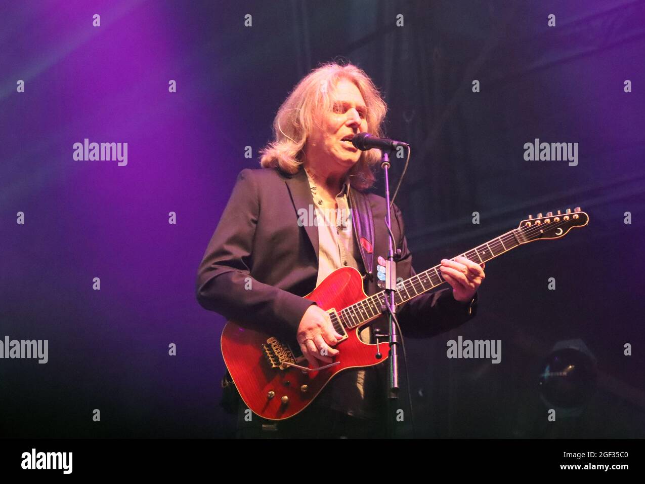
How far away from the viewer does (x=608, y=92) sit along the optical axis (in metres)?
4.01

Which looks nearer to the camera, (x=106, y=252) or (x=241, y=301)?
(x=241, y=301)

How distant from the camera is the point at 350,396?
3082 millimetres

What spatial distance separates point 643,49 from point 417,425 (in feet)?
7.92

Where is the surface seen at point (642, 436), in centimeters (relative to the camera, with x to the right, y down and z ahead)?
(167, 102, 377)

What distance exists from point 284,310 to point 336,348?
10.8 inches

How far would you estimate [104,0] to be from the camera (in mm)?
3920

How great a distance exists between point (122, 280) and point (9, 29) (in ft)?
4.90

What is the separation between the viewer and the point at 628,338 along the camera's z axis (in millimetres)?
3870

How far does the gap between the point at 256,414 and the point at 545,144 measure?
2.14m

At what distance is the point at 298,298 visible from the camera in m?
3.06

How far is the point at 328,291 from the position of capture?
318 centimetres

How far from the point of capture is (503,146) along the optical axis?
3962 mm

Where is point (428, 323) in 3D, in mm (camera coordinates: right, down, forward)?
(490, 377, 3325)

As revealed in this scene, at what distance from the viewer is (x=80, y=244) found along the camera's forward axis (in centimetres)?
375

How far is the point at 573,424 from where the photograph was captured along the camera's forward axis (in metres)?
3.74

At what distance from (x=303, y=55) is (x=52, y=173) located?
1.48m

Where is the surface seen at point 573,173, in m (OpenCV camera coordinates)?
(1.36, -0.37, 3.91)

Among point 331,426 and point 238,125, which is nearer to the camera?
point 331,426

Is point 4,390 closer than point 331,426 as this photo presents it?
No
